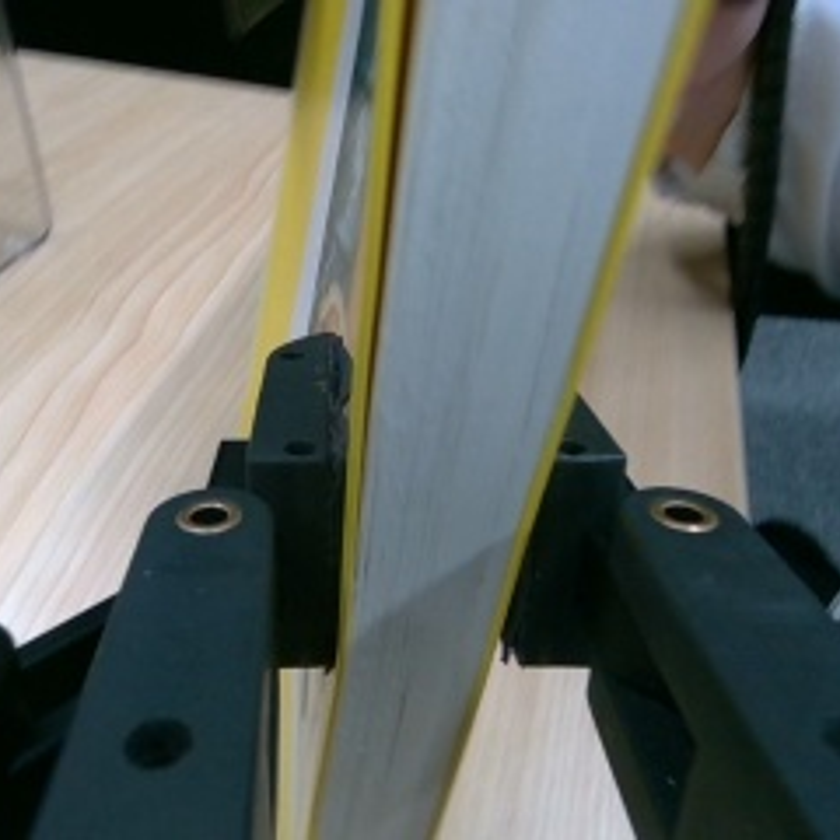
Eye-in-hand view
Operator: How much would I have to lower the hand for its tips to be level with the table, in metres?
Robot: 0.108
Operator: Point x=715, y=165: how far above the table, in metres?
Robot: 0.066
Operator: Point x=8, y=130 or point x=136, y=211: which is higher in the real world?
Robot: point x=8, y=130
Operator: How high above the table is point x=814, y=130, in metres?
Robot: 0.081
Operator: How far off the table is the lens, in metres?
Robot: 0.184
